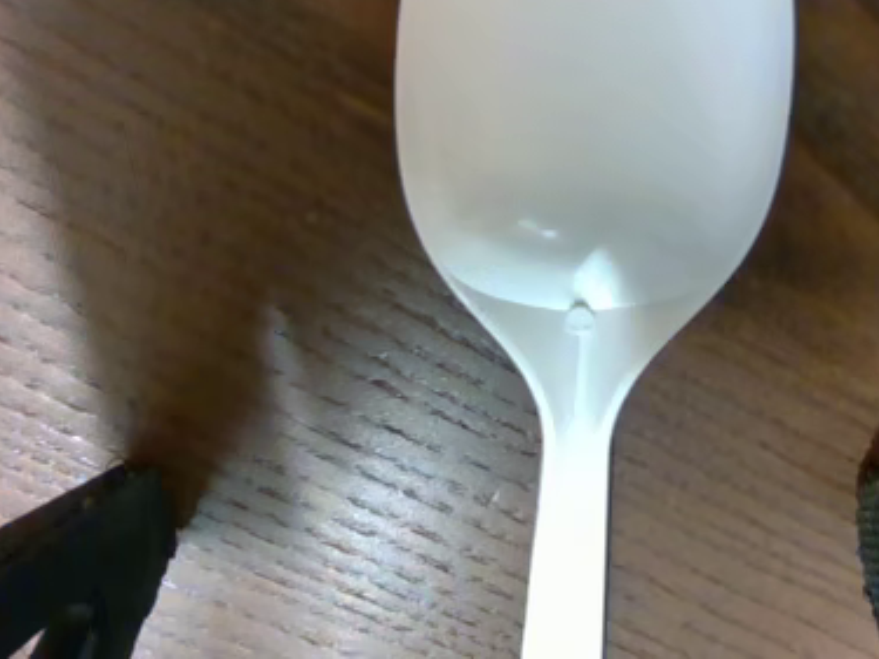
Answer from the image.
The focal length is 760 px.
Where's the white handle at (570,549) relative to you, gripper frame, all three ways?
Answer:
9 millimeters right / 9 millimeters down / 2 millimeters forward.
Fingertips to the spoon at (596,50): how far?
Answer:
57 millimeters.
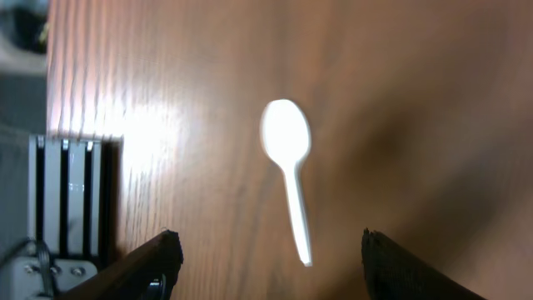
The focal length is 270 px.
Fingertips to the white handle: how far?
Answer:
176 millimeters.
